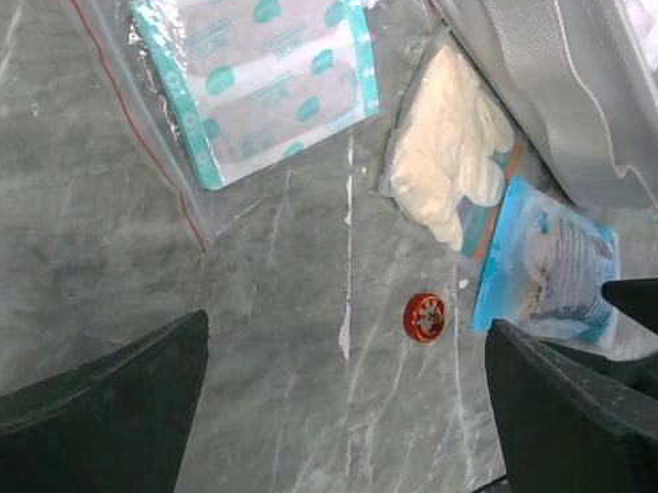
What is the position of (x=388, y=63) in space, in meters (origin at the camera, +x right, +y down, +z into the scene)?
(0.029, -0.087, 0.249)

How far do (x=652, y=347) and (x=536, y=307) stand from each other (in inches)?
8.85

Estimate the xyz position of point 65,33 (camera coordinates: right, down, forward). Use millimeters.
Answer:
(-82, -67, 171)

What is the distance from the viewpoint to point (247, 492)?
22.0 centimetres

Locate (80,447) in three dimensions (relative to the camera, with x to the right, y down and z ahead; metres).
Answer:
(-0.040, 0.032, 0.085)

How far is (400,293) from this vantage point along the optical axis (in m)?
0.27

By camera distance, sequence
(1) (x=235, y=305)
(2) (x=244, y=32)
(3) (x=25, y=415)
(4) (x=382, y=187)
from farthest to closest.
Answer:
(4) (x=382, y=187)
(1) (x=235, y=305)
(2) (x=244, y=32)
(3) (x=25, y=415)

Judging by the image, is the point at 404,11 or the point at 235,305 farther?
the point at 404,11

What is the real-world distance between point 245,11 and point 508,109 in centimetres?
18.3

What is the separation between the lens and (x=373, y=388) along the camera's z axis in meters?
0.26

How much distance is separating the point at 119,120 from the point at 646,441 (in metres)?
0.18

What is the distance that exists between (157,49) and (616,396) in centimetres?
16.4

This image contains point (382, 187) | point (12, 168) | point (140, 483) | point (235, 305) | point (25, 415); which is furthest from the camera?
point (382, 187)

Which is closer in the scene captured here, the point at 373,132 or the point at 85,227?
the point at 85,227

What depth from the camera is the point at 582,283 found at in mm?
366

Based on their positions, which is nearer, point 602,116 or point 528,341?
point 528,341

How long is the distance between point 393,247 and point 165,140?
0.396 feet

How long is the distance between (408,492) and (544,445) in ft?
0.69

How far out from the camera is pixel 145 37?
0.17 metres

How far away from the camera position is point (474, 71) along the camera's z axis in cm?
28.2

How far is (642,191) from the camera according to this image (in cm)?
30.2

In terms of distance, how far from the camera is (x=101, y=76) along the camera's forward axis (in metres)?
0.18

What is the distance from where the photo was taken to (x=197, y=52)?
18.1cm
